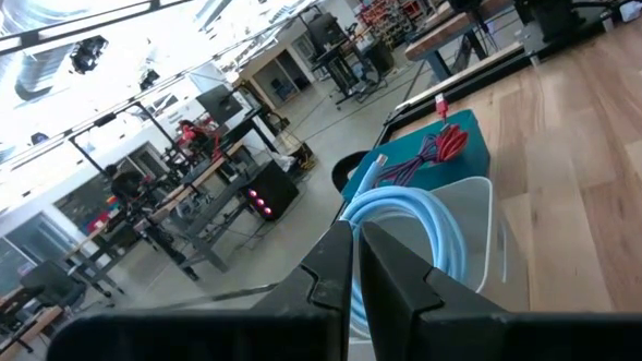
- camera-to-spot at pixel <105, 274> distance: 4.34 m
- the spot at pixel <111, 220> z distance from camera: 4.35 m
- depth at the spot at pixel <340, 127>: 5.17 m
- the spot at pixel <231, 286> distance from viewpoint: 3.19 m
- the spot at pixel <361, 61>/the spot at pixel <9, 36> closer to camera: the spot at pixel <9, 36>
